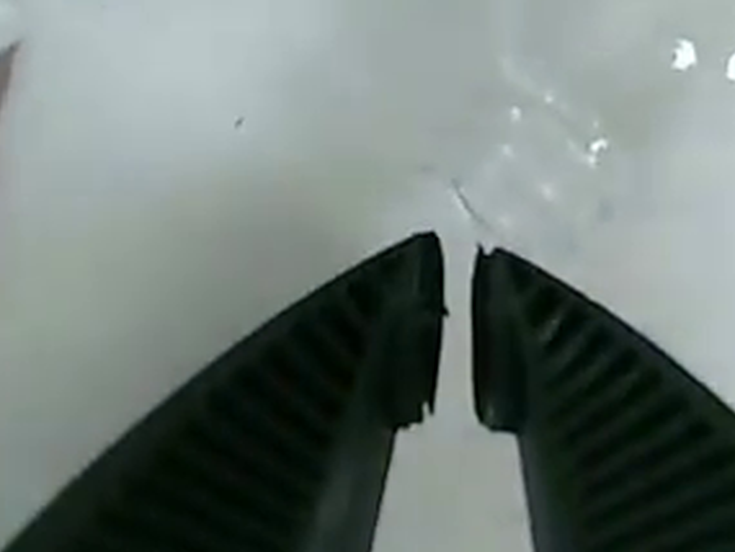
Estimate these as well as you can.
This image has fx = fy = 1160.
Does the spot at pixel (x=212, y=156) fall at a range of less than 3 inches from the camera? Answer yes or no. No
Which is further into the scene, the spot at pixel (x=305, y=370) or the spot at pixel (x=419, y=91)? The spot at pixel (x=419, y=91)
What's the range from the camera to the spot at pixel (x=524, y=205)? Approx. 6.0 inches
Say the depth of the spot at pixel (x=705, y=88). Approx. 6.3 inches
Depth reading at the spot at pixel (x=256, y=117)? Approx. 5.8 inches
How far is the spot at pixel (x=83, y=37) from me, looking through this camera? Approx. 5.7 inches
